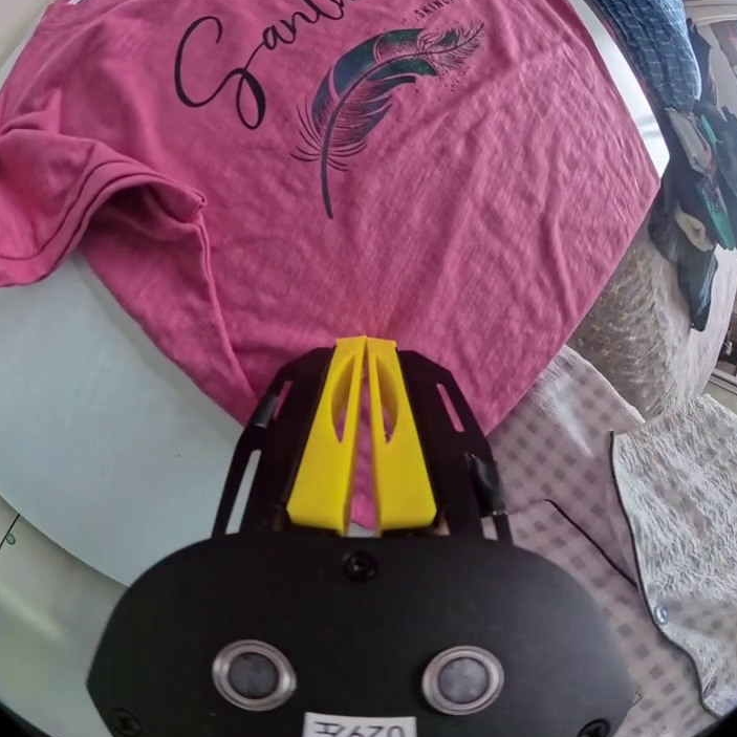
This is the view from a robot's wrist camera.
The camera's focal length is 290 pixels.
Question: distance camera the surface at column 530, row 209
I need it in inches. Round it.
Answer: 8 inches

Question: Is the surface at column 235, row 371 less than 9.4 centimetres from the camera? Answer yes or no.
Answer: no

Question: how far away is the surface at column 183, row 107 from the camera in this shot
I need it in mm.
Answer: 120 millimetres

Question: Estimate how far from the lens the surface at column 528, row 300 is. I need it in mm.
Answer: 237 millimetres

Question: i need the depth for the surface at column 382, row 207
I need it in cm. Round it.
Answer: 18 centimetres

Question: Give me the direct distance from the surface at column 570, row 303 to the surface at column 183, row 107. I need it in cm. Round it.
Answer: 37 centimetres

